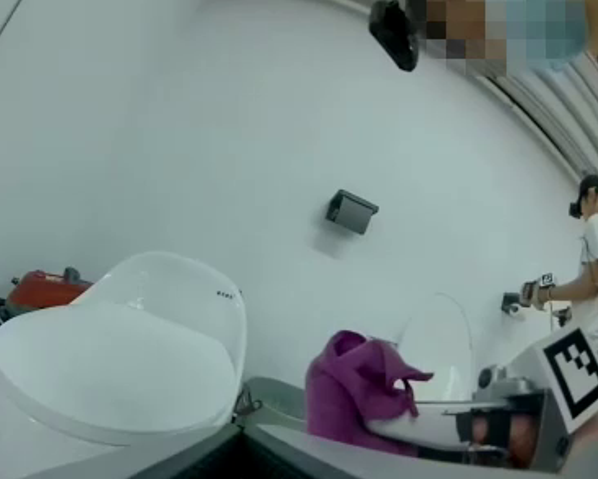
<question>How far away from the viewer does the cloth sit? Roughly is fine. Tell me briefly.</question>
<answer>The photo places the cloth at a depth of 155mm.</answer>
